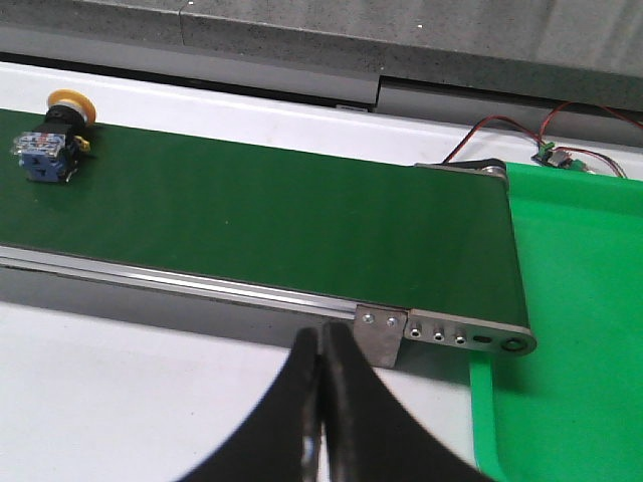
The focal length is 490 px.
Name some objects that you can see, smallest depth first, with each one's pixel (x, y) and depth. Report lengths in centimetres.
bright green tray: [570, 410], 34.0 cm
dark green metal platform: [384, 234], 36.0 cm

